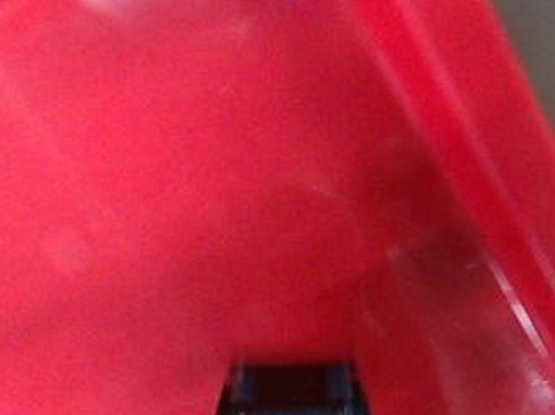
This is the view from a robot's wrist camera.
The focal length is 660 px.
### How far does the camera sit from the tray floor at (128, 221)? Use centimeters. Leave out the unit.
18

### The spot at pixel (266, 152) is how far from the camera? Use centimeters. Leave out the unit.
16

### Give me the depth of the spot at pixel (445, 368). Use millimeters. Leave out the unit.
189

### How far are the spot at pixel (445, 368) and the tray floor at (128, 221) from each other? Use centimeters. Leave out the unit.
10

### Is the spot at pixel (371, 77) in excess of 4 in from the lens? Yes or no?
Yes.

